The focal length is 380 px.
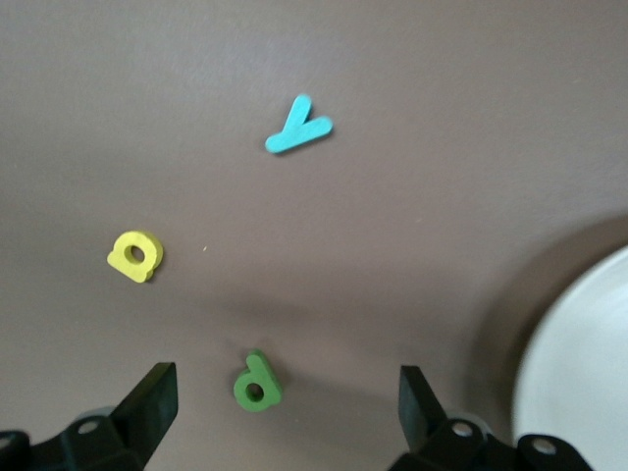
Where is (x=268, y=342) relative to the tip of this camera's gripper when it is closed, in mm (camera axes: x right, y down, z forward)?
(-17, 1, 54)

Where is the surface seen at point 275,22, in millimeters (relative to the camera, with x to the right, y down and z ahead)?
(-21, -112, 196)

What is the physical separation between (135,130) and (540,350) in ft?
0.80

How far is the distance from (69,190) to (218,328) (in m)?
0.11

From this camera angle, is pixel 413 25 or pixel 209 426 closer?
pixel 413 25

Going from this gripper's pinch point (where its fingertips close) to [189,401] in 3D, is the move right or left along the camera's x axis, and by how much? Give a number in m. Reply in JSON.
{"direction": "left", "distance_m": 0.064}

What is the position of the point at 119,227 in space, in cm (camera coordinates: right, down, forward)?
(-11.1, -0.6, 21.2)

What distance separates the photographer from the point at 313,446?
8.86 inches

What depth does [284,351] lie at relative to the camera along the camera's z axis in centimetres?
21.8

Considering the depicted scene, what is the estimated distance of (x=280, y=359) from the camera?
219mm

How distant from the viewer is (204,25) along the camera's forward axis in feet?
0.65

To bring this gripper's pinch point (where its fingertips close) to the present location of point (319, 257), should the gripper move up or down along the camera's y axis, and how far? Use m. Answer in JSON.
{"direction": "up", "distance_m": 0.048}

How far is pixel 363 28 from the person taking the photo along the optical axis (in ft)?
0.64

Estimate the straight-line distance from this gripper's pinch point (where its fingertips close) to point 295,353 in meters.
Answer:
0.06

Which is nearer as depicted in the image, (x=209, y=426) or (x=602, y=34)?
(x=602, y=34)

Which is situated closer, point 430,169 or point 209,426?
point 430,169

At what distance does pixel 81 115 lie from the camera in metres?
0.20

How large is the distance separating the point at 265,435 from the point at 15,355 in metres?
0.16

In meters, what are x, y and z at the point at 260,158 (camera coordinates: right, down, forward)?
(-0.030, -0.042, 0.205)

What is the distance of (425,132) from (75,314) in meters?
0.22

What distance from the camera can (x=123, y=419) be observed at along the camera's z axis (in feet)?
0.37

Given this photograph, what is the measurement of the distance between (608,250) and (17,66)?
33.4cm

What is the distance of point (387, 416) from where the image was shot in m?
0.22

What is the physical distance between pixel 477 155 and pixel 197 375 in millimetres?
200

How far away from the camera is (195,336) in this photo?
21.9 centimetres
